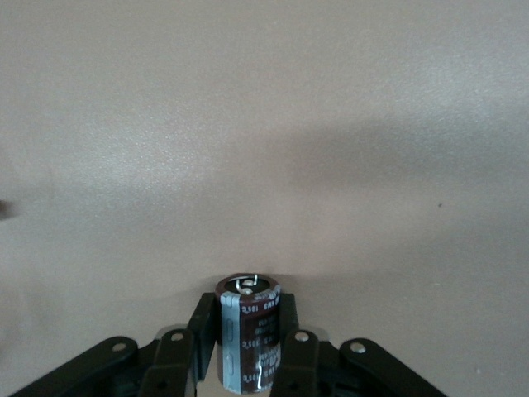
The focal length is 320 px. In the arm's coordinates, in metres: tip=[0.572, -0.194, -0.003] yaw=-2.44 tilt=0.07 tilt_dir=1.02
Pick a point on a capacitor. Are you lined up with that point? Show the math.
Capacitor: pixel (249, 353)
Spot straight below the gripper: (247, 323)
Offset right in the image ~ 0.004 m
Offset up in the image ~ -0.001 m
Image right, in the arm's axes = (cos(yaw), sin(yaw)) = (cos(-2.44), sin(-2.44)) = (-0.764, -0.645)
Image up, in the arm's axes = (-sin(yaw), cos(yaw)) = (0.645, -0.764)
Move = offset right * image right + offset up * image up = 0.004 * (-0.764, -0.645) + (-0.001) * (0.645, -0.764) = (-0.004, -0.002) m
New position = tip + move = (0.572, -0.194) + (-0.004, -0.002) = (0.568, -0.196) m
Distance to move = sqrt((-0.004)**2 + (-0.002)**2) = 0.004 m
Lined up (within 0.02 m)? 0.004 < 0.02, so yes
